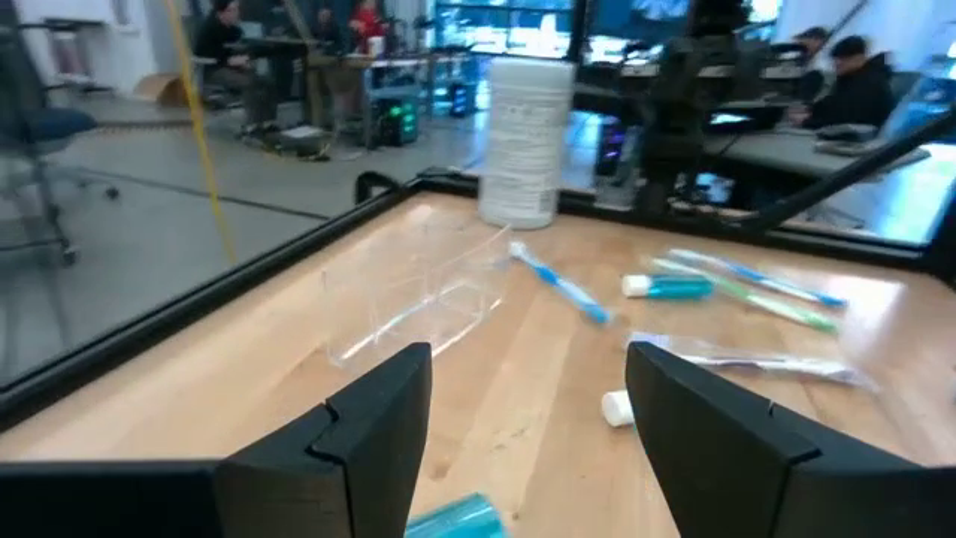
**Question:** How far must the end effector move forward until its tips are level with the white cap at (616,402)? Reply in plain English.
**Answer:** The white cap at (616,402) lies ahead of the gripper tips, along the gripper axis, by 17.6 cm.

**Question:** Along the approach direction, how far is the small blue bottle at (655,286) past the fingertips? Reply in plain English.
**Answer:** Ignoring sideways offset, the small blue bottle at (655,286) is ahead of the fingertips along the gripper's pointing direction by 36.5 cm.

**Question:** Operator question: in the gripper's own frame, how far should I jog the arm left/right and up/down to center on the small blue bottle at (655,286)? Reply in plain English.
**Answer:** In the gripper's frame, pointing the fingers straight at the small blue bottle at (655,286) calls for a shift of 16.6 cm to the right and 12.5 cm down.

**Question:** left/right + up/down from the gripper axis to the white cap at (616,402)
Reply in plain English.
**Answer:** To center the white cap at (616,402) on the tool axis, the gripper moves 7.8 cm to the right and 13.5 cm down.

